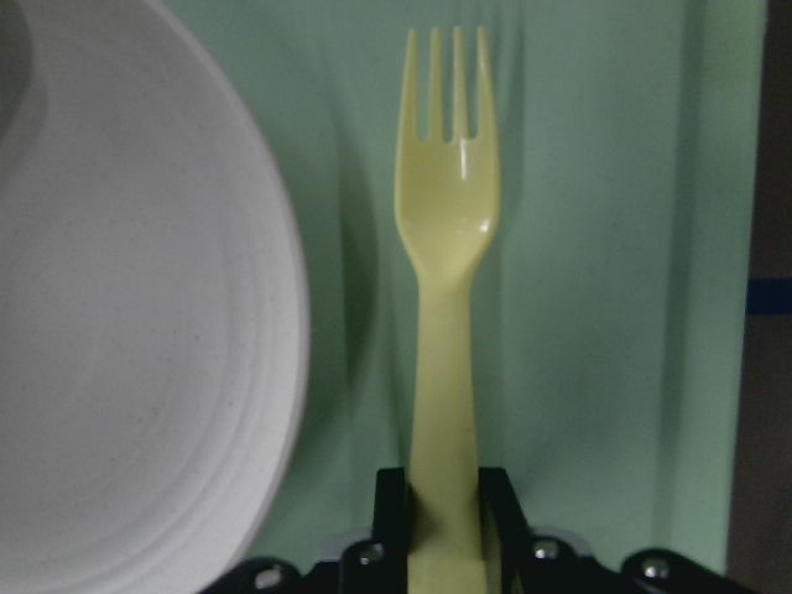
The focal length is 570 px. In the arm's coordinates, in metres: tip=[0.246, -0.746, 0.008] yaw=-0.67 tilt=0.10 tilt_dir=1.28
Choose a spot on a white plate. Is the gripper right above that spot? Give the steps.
White plate: pixel (155, 312)
Where the gripper would land: (441, 505)
Error right in the picture ≈ -0.076 m
Error up in the picture ≈ 0.056 m
Picture right, in the arm's axes = (cos(yaw), sin(yaw)) = (cos(-0.67), sin(-0.67)) = (0.784, -0.621)
Picture up, in the arm's axes = (-sin(yaw), cos(yaw)) = (0.621, 0.784)
Move = error right × picture right + error up × picture up = -0.076 × (0.784, -0.621) + 0.056 × (0.621, 0.784) = (-0.025, 0.091) m
Goal = tip + move = (0.246, -0.746) + (-0.025, 0.091) = (0.221, -0.655) m
Length of the move = √((-0.025)² + 0.091²) = 0.094 m
Lined up (within 0.02 m)? 0.094 ≥ 0.02, so no
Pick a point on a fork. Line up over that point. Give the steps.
Fork: pixel (447, 178)
Where the gripper would land: (441, 505)
Error right in the picture ≈ 0.003 m
Error up in the picture ≈ 0.089 m
Picture right, in the arm's axes = (cos(yaw), sin(yaw)) = (cos(-0.67), sin(-0.67)) = (0.784, -0.621)
Picture up, in the arm's axes = (-sin(yaw), cos(yaw)) = (0.621, 0.784)
Move = error right × picture right + error up × picture up = 0.003 × (0.784, -0.621) + 0.089 × (0.621, 0.784) = (0.058, 0.068) m
Goal = tip + move = (0.246, -0.746) + (0.058, 0.068) = (0.304, -0.678) m
Length of the move = √(0.058² + 0.068²) = 0.089 m
Lined up before moving (within 0.02 m)? 0.089 ≥ 0.02, so no
